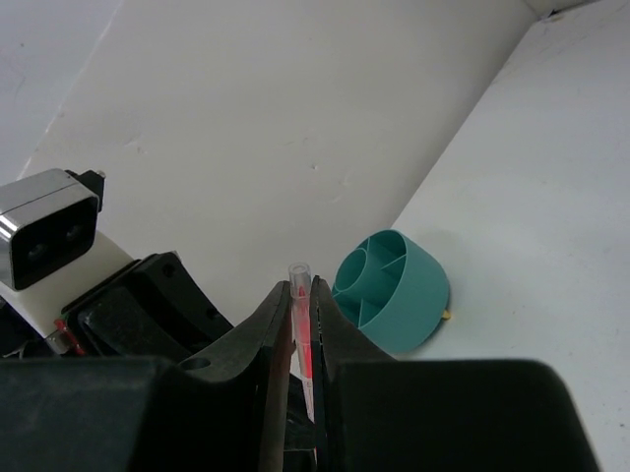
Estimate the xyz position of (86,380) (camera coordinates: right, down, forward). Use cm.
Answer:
(-2.0, 1.2, 3.3)

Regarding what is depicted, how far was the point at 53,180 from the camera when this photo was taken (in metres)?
0.169

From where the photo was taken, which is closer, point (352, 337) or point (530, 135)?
point (352, 337)

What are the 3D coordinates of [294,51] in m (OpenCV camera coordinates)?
(-0.036, -0.303, 0.626)

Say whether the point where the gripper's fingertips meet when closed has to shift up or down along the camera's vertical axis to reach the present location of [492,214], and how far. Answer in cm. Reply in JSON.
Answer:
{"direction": "up", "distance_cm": 5.0}

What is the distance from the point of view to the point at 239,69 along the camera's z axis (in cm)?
61.6

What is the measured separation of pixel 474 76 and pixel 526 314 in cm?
48.7

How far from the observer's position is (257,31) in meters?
0.606

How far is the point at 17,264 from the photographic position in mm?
159

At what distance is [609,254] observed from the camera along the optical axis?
1.160 feet

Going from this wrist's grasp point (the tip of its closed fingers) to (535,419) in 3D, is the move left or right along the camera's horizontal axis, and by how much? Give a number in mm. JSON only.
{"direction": "right", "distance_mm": 23}

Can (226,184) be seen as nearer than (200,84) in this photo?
No

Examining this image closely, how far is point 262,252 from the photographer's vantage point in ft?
2.302

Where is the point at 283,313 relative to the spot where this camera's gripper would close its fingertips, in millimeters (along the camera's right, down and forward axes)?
(-4, 1, -43)

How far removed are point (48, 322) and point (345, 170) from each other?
1.868ft

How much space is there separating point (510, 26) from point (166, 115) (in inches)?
24.36

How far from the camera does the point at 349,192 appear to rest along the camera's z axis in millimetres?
707

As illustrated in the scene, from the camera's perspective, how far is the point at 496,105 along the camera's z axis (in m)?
0.630

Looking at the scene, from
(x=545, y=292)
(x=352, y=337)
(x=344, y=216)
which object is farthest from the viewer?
(x=344, y=216)

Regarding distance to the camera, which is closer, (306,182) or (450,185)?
(450,185)

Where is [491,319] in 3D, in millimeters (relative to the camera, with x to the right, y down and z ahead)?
(191, 88, 424)

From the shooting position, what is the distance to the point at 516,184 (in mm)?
500

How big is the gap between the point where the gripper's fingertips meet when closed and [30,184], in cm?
12.5

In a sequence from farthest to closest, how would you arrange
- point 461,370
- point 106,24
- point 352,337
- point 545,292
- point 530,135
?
point 106,24 → point 530,135 → point 545,292 → point 352,337 → point 461,370

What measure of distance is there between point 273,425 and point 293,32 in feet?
2.159

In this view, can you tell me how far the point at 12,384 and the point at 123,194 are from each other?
666 mm

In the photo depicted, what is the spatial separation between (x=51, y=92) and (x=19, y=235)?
548mm
